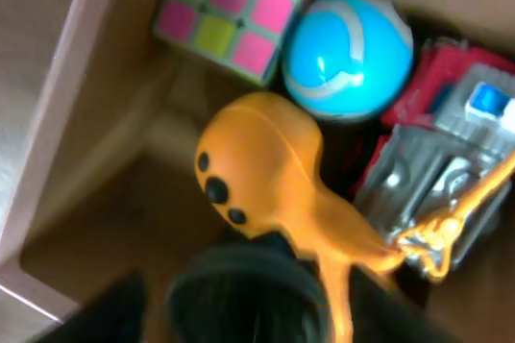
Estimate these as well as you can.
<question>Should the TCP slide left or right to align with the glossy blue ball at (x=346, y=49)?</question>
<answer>right</answer>
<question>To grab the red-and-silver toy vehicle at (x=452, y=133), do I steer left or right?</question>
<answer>right</answer>
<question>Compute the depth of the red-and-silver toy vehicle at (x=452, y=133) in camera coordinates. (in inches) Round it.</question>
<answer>5</answer>
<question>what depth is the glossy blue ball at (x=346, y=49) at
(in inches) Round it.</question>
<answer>5</answer>
